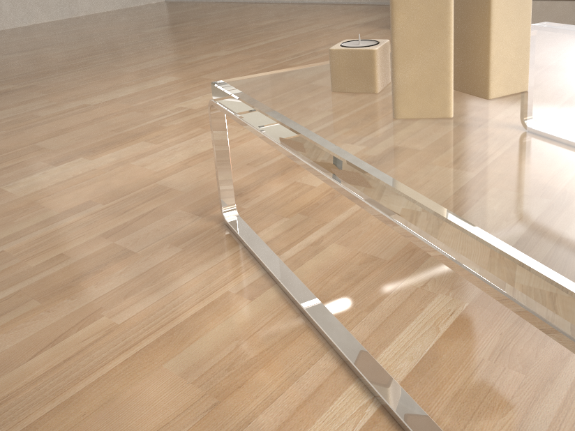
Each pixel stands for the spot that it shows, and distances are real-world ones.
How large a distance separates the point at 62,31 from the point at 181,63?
1.50 m

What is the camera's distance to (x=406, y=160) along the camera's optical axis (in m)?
0.58

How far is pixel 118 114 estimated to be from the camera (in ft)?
5.63

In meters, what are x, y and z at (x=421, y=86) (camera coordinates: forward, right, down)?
(0.66, 0.15, -0.14)

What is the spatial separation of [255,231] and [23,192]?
54 centimetres

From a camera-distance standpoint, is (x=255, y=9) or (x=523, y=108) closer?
(x=523, y=108)

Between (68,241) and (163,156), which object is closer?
(68,241)

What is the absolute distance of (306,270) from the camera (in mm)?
894

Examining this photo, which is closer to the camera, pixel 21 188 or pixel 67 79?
pixel 21 188

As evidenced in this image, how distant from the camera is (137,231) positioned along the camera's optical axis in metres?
1.05

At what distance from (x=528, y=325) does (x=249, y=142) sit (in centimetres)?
81

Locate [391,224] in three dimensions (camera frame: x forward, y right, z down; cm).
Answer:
(54, 9, 1)

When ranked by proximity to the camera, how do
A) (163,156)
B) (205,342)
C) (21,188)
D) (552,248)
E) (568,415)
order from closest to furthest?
1. (552,248)
2. (568,415)
3. (205,342)
4. (21,188)
5. (163,156)

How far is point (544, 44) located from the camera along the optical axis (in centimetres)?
98

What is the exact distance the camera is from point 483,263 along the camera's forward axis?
0.44m

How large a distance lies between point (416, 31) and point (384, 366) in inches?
14.5

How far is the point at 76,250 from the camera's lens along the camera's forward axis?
39.5 inches

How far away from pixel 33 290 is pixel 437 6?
679 mm

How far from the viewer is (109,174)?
130 cm

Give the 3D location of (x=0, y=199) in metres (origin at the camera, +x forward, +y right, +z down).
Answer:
(1.22, -0.57, -0.03)

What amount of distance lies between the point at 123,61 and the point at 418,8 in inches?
80.5

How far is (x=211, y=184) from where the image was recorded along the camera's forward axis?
1205 millimetres

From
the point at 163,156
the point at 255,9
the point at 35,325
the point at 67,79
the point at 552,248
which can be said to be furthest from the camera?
the point at 255,9
